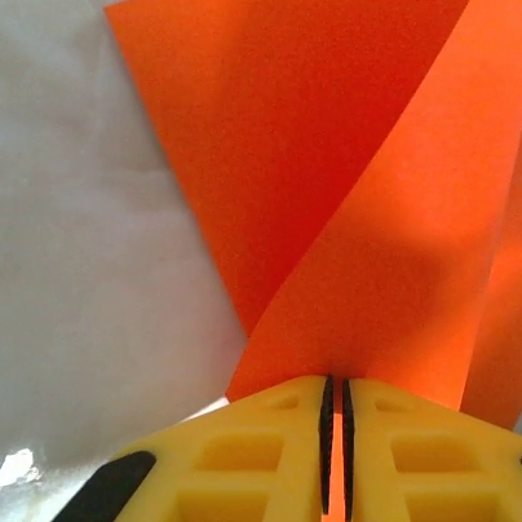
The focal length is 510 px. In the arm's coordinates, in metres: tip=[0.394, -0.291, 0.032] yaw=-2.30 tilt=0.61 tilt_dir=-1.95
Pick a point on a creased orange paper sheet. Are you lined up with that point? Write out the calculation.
Creased orange paper sheet: at (359, 96)
Spot straight below the gripper: (300, 366)
Gap right in the picture ≈ 0.005 m
Gap up in the picture ≈ 0.054 m
Picture right, in the arm's axes = (cos(yaw), sin(yaw)) = (cos(-2.30), sin(-2.30)) = (-0.666, -0.746)
Picture up, in the arm's axes = (-sin(yaw), cos(yaw)) = (0.746, -0.666)
Move = gap right × picture right + gap up × picture up = 0.005 × (-0.666, -0.746) + 0.054 × (0.746, -0.666) = (0.037, -0.040) m
Goal = tip + move = (0.394, -0.291) + (0.037, -0.040) = (0.431, -0.331) m
Distance to move = √(0.037² + (-0.040)²) = 0.054 m
Lined up (within 0.02 m)? 0.054 ≥ 0.02, so no
